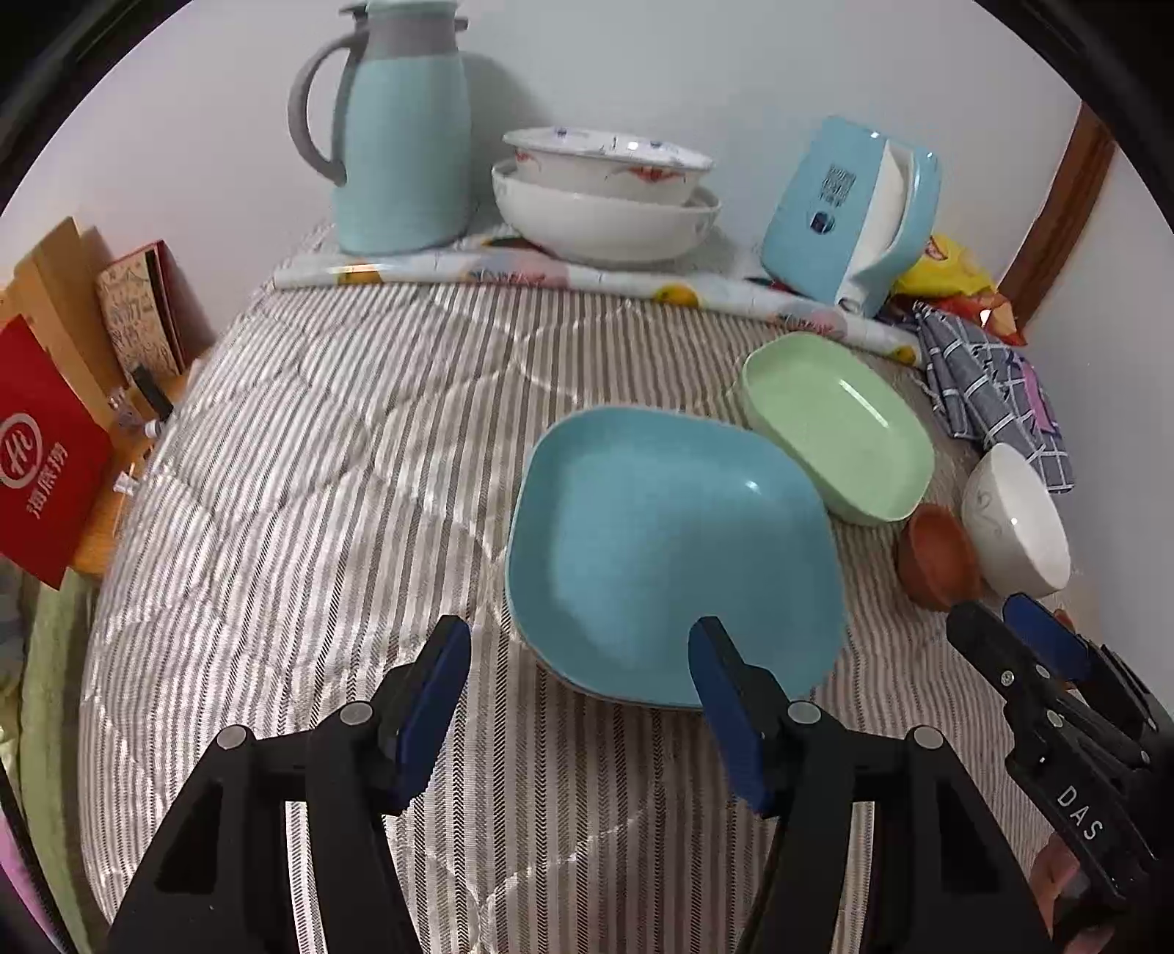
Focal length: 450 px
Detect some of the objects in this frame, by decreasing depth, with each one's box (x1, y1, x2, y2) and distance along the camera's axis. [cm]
- rolled floral sheet: [274, 229, 925, 368], 33.1 cm
- white bowl: [492, 160, 721, 266], 27.5 cm
- green rectangular dish: [740, 332, 934, 525], 27.3 cm
- white bowl: [503, 127, 714, 205], 24.3 cm
- brown small bowl: [896, 503, 982, 612], 22.0 cm

